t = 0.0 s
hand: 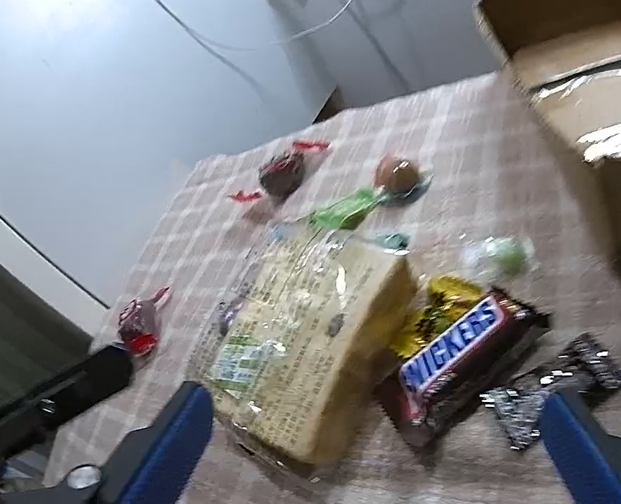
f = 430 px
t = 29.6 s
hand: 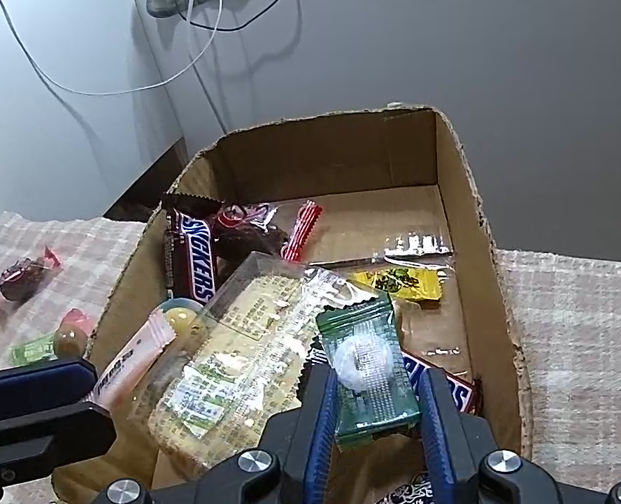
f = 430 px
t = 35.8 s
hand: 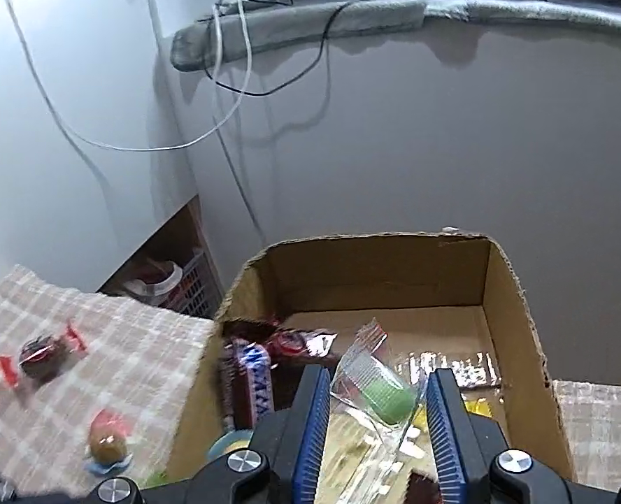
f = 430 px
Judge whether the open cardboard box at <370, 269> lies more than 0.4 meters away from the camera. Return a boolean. false
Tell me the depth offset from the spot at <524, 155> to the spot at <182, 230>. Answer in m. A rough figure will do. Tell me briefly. The gap is 0.35 meters.
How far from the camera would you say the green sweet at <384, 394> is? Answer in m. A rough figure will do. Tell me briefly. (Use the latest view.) About 0.12 meters.
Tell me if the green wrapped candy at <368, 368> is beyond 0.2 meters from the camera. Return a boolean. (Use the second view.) false
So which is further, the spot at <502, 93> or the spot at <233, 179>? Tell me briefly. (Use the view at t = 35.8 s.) I think the spot at <233, 179>.
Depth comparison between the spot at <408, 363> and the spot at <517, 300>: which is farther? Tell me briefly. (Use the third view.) The spot at <408, 363>, I'd say.
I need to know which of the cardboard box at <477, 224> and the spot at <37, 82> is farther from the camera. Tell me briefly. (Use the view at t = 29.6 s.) The spot at <37, 82> is the more distant one.
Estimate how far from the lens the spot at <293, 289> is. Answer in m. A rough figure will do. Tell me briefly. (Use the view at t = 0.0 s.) Its depth is about 0.20 meters.
